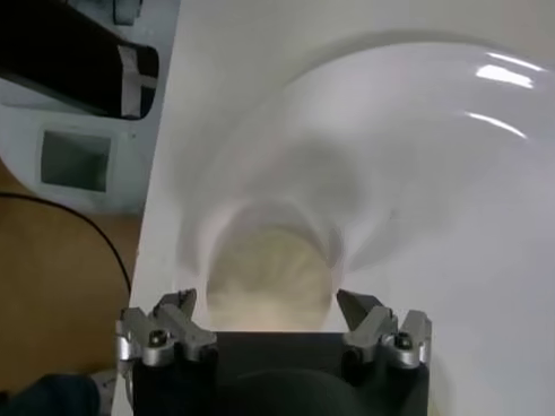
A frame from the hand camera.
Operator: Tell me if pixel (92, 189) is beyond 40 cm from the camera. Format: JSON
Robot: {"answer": true}
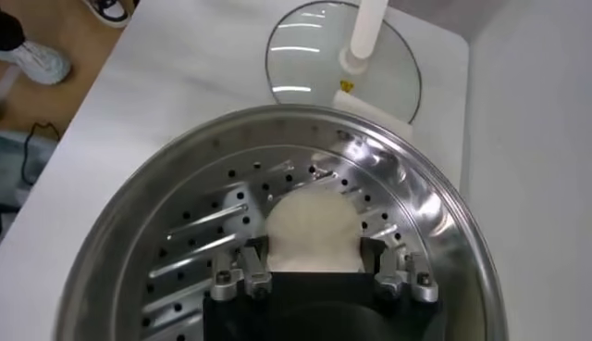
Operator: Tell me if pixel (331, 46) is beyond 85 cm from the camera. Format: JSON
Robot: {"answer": false}
